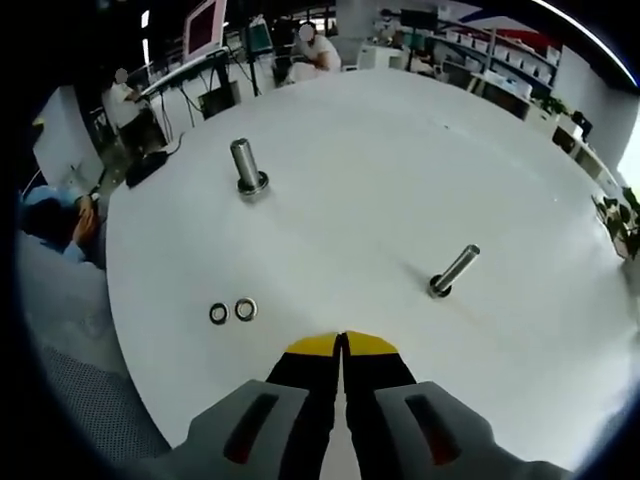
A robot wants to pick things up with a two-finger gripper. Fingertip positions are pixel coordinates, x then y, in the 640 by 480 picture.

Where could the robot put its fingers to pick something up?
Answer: [[437, 248], [468, 301]]

